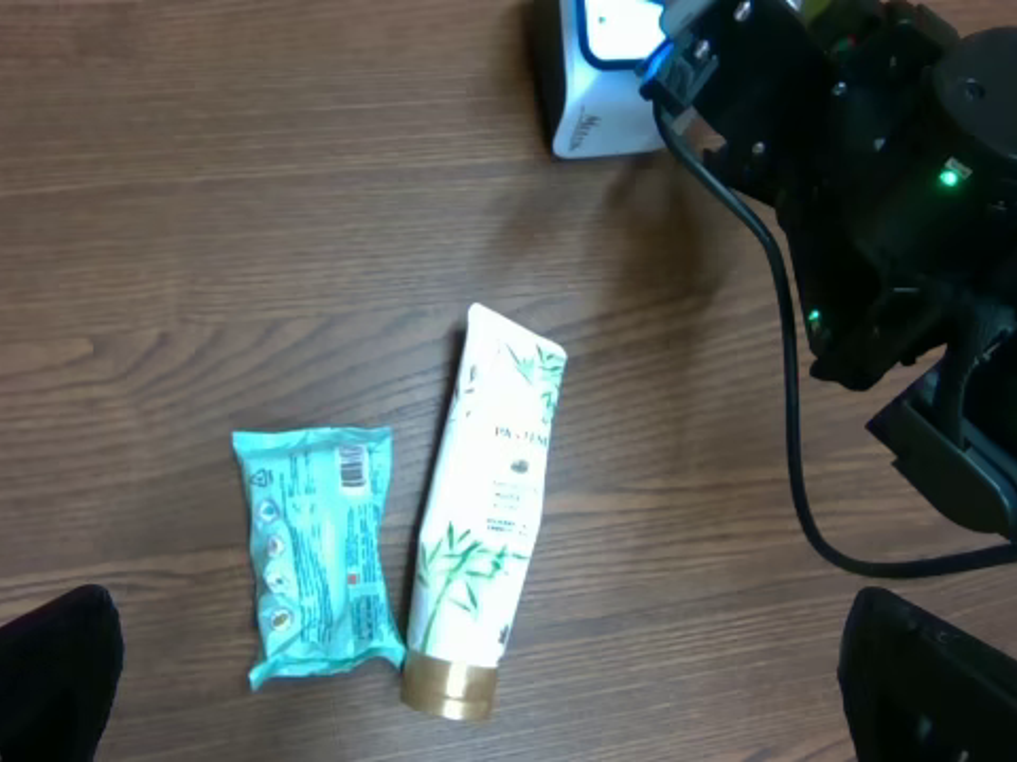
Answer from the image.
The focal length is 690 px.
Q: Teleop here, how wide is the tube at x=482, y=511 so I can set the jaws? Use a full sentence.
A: The width across the tube at x=482, y=511 works out to 0.059m.
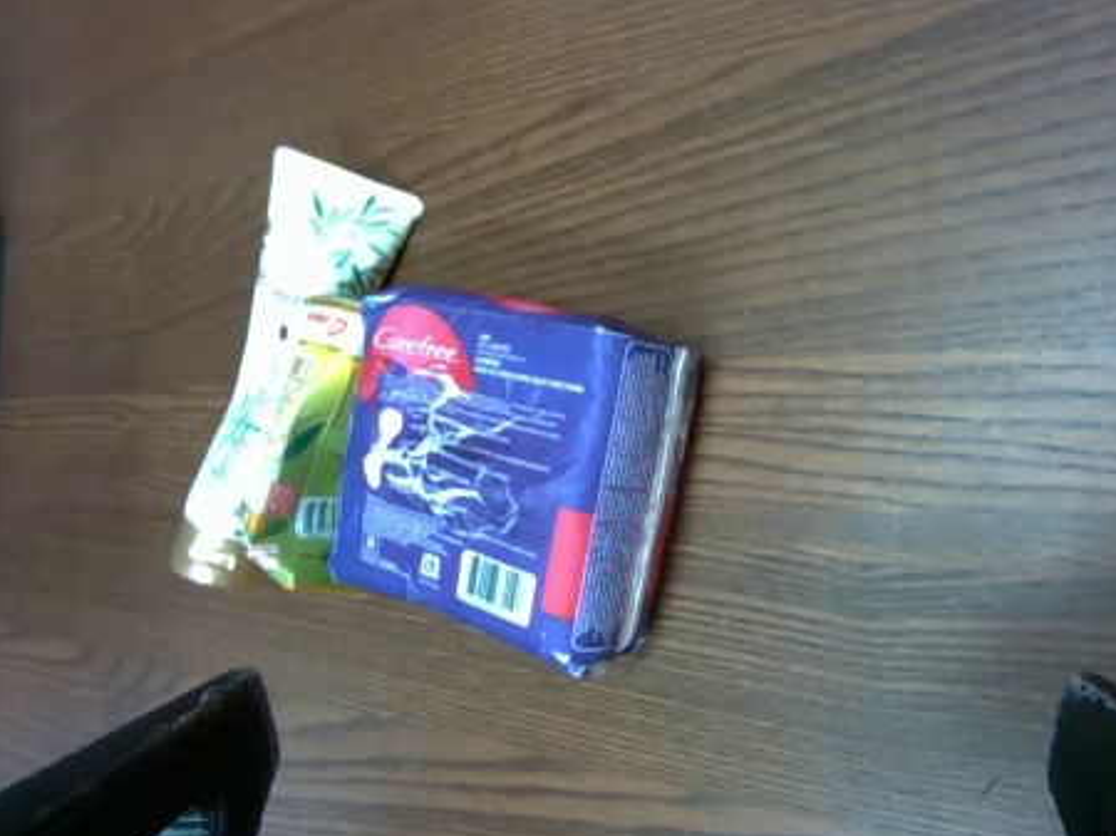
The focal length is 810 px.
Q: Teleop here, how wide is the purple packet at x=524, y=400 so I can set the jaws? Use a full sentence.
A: The width across the purple packet at x=524, y=400 works out to 0.130m.
